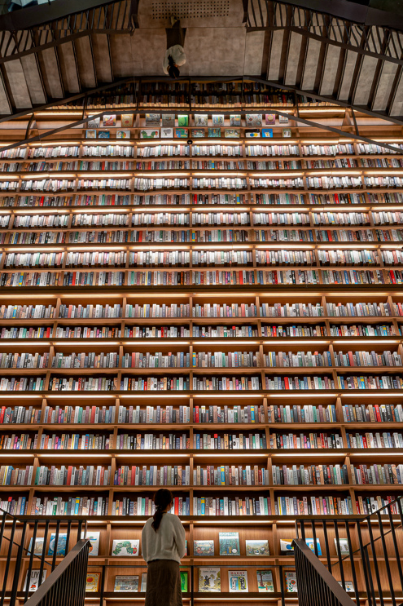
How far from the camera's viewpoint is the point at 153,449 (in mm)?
4767

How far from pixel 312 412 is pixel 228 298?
1.39 metres

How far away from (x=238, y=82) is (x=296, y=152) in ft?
4.40

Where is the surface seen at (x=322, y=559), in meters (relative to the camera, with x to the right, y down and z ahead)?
(0.92, 1.94, 4.47)

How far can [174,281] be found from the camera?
585cm

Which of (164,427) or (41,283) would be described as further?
(41,283)

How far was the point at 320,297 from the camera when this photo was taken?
5.78 meters

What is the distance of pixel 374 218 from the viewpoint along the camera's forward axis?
6336 millimetres

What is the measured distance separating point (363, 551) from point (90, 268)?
379 centimetres

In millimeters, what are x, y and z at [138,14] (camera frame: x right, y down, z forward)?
(-703, -3222, 6754)

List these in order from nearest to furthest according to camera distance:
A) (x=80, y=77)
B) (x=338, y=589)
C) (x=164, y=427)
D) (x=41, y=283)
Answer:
1. (x=338, y=589)
2. (x=164, y=427)
3. (x=41, y=283)
4. (x=80, y=77)

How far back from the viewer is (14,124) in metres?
7.37

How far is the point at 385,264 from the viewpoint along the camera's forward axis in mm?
5985

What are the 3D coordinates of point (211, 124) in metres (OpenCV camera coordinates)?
(0.12, -2.13, 7.18)

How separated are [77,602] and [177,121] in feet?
18.0

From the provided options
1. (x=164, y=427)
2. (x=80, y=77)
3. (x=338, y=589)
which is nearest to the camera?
(x=338, y=589)

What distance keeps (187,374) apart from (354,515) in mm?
1943

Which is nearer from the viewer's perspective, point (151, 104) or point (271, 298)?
point (271, 298)

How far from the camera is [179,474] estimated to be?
15.7ft

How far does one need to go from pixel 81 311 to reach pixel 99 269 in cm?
50

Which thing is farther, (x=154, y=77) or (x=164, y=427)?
(x=154, y=77)

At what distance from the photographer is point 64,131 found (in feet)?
23.7

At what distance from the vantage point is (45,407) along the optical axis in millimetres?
5121
